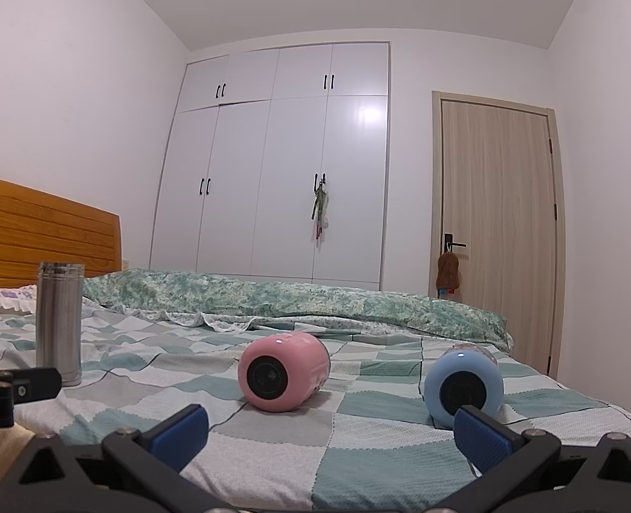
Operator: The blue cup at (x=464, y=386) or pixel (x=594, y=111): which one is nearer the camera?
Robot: the blue cup at (x=464, y=386)
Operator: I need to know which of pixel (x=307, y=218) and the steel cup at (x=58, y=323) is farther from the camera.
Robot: pixel (x=307, y=218)
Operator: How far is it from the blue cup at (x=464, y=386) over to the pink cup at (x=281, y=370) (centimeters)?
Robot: 18.1 cm
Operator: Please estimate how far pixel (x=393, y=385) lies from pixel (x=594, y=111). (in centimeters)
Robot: 229.6 cm
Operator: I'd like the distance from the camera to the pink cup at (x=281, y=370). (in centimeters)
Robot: 36.5 cm
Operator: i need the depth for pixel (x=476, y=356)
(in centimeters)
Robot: 33.1 cm
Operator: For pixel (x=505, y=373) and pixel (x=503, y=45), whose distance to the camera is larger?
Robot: pixel (x=503, y=45)
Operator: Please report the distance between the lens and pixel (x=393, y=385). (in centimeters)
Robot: 51.4 cm
